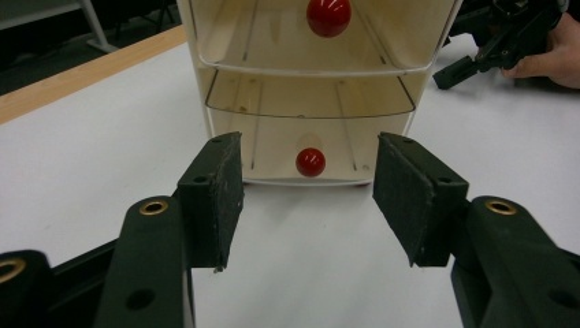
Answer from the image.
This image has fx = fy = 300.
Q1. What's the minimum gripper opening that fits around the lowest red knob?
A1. 17 millimeters

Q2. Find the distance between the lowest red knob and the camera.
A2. 175 millimeters

